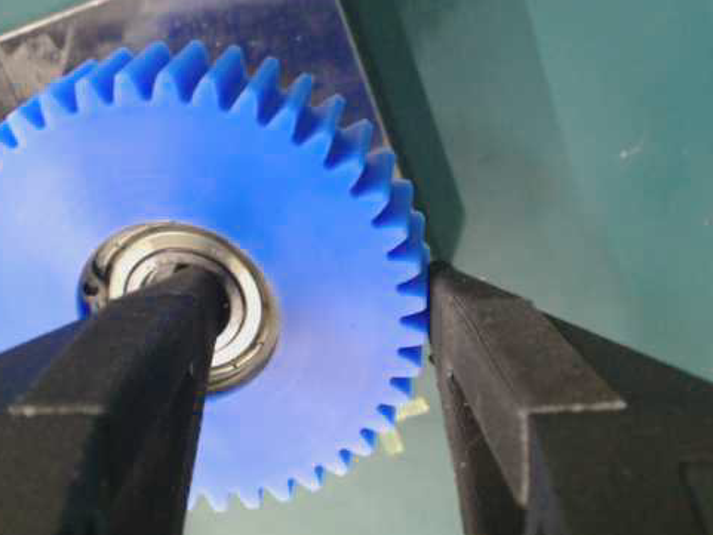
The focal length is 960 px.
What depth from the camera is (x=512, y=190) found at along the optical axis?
0.25 m

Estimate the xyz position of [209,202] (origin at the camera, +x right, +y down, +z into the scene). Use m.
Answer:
(-0.023, -0.010, 0.149)

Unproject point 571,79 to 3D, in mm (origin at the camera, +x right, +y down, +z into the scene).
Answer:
(52, -46, 235)

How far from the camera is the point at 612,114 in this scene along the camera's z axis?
0.783 feet

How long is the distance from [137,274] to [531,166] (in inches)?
4.76

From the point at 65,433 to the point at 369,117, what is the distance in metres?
0.14

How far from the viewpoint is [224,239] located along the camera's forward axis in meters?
0.15

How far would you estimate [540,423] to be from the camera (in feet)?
0.30

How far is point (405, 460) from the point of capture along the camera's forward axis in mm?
286

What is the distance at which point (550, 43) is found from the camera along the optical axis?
23.2 centimetres

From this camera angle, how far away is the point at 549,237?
0.832 ft

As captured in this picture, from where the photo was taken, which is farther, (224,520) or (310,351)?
(224,520)

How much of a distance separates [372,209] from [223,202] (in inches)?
0.92

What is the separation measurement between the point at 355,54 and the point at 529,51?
0.05 meters

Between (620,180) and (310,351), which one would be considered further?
(620,180)

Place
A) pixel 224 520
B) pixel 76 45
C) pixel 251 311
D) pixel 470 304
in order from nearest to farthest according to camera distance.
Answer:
pixel 470 304
pixel 251 311
pixel 76 45
pixel 224 520

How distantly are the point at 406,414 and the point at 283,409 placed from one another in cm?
11.6

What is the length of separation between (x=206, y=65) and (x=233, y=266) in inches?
1.28

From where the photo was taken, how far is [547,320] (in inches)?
4.73

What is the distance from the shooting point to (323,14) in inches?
8.28

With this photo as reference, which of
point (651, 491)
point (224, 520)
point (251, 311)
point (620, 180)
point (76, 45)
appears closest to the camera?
point (651, 491)

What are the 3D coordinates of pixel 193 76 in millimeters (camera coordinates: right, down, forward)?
(-25, -30, 148)

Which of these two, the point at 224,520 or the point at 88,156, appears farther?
the point at 224,520
